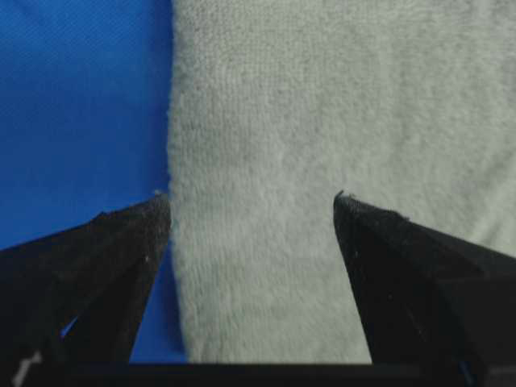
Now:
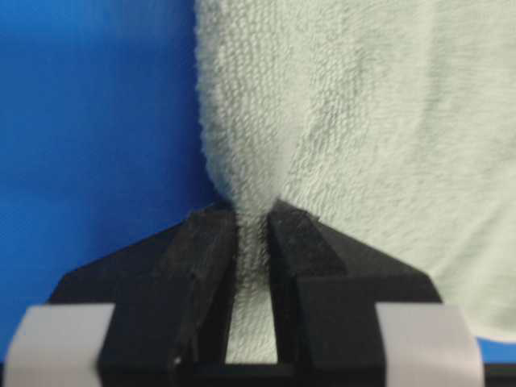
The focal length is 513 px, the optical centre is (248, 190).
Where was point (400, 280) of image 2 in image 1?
on the gripper
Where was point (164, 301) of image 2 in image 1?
on the gripper
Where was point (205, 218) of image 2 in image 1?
on the gripper
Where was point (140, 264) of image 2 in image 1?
on the gripper
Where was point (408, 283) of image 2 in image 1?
on the gripper
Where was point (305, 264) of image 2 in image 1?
on the gripper
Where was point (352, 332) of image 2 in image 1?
on the gripper
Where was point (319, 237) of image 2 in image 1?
on the gripper
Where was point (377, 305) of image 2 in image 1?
moved
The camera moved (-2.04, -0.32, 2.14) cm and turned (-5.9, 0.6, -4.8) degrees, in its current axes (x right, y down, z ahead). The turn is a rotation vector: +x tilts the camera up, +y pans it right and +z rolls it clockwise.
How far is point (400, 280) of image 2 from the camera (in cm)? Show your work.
In image 1: it moves with the camera, so can't triangulate
Depth by eye: about 9.2 cm
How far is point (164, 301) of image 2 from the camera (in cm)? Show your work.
In image 1: it moves with the camera, so can't triangulate
Depth by eye: about 8.9 cm
